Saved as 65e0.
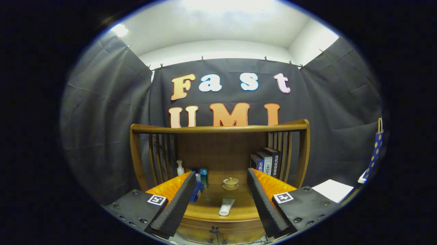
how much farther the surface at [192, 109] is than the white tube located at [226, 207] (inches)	27.9
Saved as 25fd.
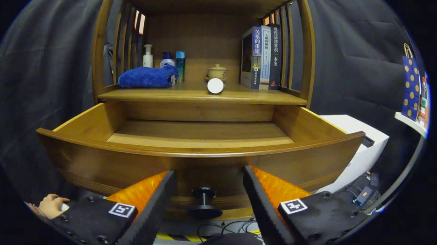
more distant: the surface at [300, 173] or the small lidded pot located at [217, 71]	small lidded pot located at [217, 71]
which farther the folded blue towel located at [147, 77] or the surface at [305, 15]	folded blue towel located at [147, 77]
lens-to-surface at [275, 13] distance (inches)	16.6
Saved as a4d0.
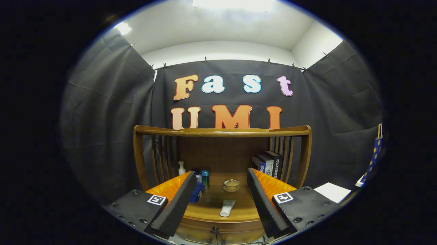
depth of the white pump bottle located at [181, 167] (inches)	25.2
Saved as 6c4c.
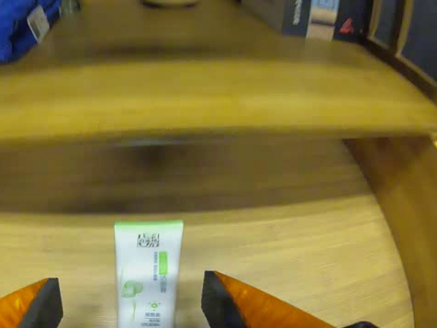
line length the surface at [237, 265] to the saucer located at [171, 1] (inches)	15.9
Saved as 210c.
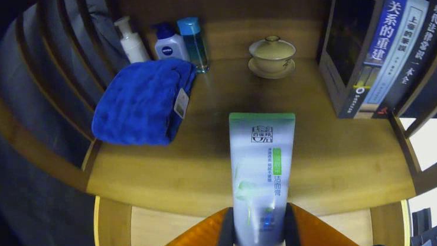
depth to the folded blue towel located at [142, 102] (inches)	11.8
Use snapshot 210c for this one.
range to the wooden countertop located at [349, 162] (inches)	8.8
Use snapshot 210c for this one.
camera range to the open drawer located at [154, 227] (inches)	13.3
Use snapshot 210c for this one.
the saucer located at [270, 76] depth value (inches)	14.4
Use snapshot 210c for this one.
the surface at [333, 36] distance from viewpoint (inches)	10.6
